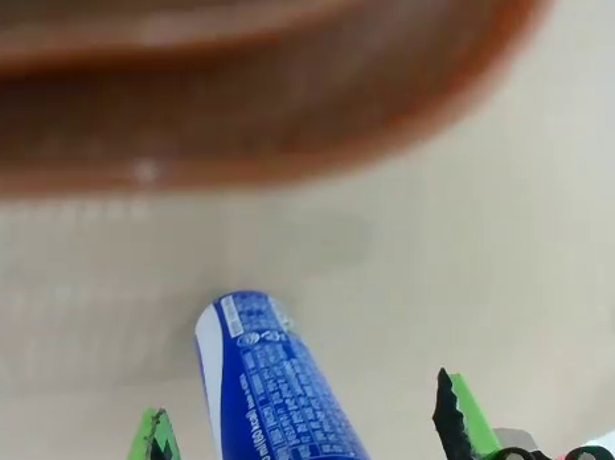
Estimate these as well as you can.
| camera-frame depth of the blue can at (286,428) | 0.143 m |
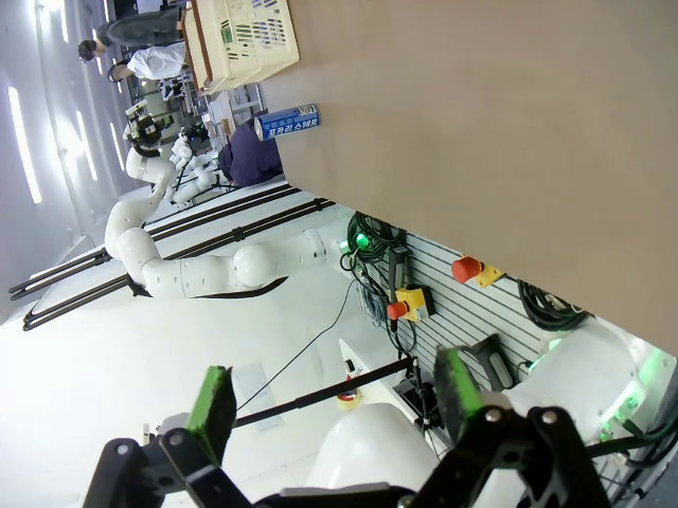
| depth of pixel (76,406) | 1.462 m |
